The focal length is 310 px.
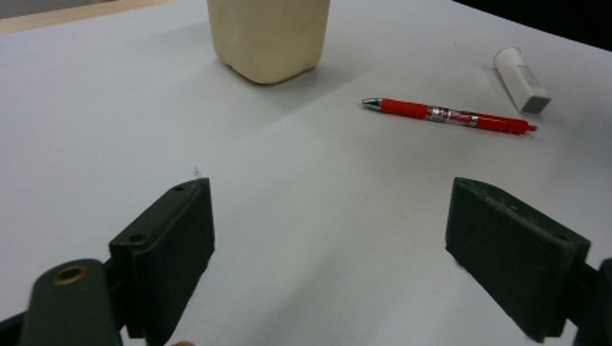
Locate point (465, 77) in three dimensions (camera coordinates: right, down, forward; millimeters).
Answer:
(173, -105, 338)

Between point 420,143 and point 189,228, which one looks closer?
point 189,228

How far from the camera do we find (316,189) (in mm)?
208

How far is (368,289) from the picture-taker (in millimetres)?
164

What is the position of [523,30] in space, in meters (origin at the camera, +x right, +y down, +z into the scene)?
(0.320, -0.210, 0.458)

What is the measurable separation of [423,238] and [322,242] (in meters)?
0.063

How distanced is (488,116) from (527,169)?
5.5 cm

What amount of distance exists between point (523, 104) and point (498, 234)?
277 millimetres

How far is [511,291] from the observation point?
74 mm

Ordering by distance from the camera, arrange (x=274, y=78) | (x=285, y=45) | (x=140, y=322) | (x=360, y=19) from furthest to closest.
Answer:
(x=360, y=19)
(x=274, y=78)
(x=285, y=45)
(x=140, y=322)

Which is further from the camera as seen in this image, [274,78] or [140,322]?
[274,78]

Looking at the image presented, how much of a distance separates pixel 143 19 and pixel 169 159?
23.6cm

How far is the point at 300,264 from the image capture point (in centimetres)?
17.0

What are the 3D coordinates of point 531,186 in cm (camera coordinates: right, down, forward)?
(16.7, 1.0, 23.1)

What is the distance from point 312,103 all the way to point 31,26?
1.104 feet

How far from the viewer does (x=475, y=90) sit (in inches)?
12.64

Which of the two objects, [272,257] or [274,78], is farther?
[274,78]

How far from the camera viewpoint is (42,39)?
301mm

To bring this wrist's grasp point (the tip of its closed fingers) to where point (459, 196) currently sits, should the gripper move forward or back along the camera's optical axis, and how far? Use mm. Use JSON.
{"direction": "back", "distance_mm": 24}

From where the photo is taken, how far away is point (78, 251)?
16.1 cm

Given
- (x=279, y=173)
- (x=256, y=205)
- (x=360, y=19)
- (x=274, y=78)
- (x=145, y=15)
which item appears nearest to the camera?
(x=256, y=205)

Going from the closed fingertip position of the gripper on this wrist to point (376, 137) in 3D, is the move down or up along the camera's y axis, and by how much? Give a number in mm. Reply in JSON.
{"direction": "up", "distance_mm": 36}

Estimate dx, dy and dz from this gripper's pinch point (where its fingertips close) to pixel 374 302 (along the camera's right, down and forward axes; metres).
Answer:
(0.025, 0.059, 0.046)

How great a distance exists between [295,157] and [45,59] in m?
0.249

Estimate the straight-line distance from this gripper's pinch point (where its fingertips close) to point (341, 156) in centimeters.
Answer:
12.1

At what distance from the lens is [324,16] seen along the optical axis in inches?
10.52

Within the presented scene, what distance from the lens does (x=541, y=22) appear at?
0.511 metres
